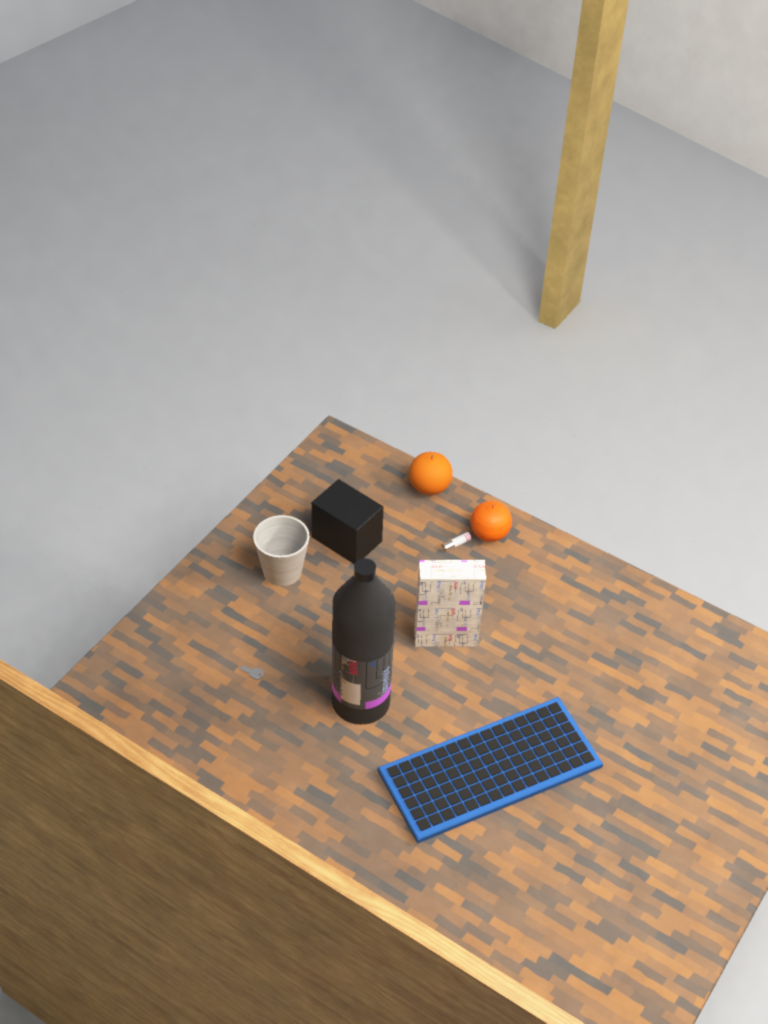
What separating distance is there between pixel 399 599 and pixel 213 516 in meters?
1.046

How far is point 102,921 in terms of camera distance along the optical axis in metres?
2.036

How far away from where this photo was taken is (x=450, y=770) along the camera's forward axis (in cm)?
216.1

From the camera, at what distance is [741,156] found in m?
4.304

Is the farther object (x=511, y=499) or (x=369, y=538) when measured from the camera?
(x=511, y=499)

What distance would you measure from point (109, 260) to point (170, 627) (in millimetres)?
1851

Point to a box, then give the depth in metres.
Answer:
(449, 603), 2.252 metres

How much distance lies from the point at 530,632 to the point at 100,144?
2526 millimetres

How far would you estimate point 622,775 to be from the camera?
2184 mm

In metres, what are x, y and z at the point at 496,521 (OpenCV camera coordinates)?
(0.182, 0.015, 2.436)

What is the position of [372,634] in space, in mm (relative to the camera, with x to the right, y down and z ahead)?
(-16, 169, 2071)

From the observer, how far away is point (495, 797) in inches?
83.97

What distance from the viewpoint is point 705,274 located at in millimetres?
3978

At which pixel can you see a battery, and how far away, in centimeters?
(456, 542), 246.0 centimeters

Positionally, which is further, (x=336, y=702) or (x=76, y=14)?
(x=76, y=14)

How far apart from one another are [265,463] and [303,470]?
0.898 meters

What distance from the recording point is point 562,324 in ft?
12.549

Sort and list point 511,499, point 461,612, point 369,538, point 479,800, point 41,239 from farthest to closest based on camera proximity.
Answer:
point 41,239, point 511,499, point 369,538, point 461,612, point 479,800

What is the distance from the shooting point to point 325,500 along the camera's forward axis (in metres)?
2.413
